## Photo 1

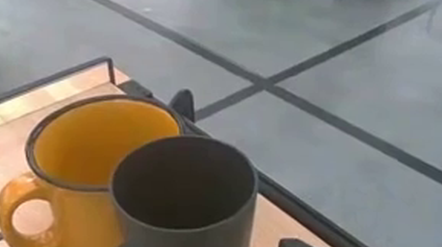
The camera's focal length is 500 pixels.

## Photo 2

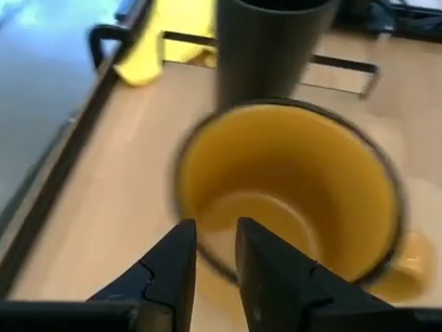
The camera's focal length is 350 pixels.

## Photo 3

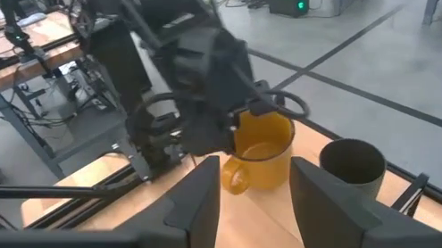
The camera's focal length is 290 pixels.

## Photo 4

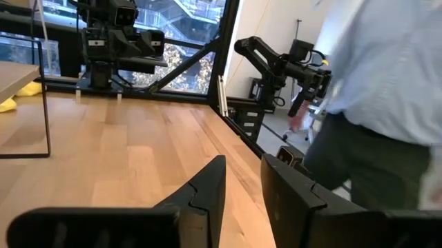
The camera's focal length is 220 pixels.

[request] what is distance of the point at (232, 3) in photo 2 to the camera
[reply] 0.21 m
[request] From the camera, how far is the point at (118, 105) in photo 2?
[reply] 0.52 m
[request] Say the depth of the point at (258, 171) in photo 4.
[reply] 0.47 m
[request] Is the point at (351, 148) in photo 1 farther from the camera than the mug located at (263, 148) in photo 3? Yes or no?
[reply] yes
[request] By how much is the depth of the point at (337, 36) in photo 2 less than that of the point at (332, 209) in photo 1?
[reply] 1.13 m
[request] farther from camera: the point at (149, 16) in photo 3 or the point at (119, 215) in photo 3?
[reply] the point at (119, 215) in photo 3
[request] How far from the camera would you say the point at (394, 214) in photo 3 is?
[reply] 0.06 m
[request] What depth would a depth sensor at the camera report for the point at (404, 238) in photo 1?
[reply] 1.67 m
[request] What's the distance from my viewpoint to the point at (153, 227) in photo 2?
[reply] 0.41 m
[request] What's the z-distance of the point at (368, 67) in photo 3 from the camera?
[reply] 2.34 m
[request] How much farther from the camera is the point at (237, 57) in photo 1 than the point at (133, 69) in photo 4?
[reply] 1.72 m
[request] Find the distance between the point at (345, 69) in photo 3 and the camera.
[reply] 2.38 m
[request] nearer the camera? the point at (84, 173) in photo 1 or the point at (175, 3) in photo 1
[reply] the point at (84, 173) in photo 1
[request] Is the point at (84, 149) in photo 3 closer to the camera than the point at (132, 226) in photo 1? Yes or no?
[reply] no
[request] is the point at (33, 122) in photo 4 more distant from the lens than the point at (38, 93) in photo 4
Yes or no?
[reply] no
